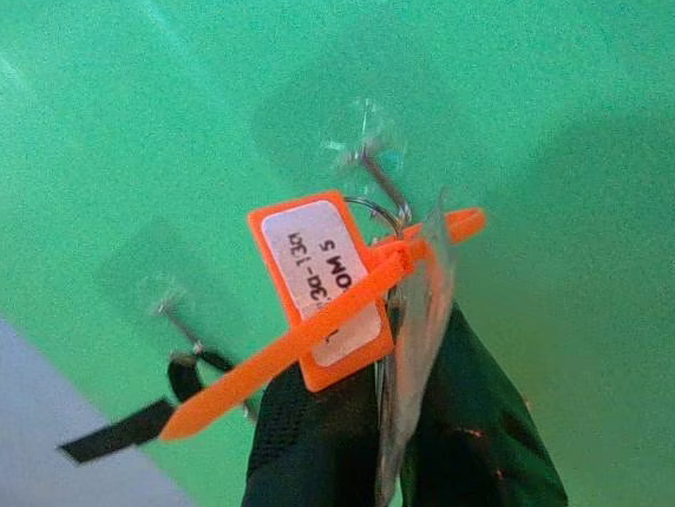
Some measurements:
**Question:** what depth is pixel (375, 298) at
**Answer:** roughly 3.1 inches

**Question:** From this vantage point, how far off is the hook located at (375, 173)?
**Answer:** roughly 5.4 inches

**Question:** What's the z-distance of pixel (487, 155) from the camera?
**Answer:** roughly 5.0 inches

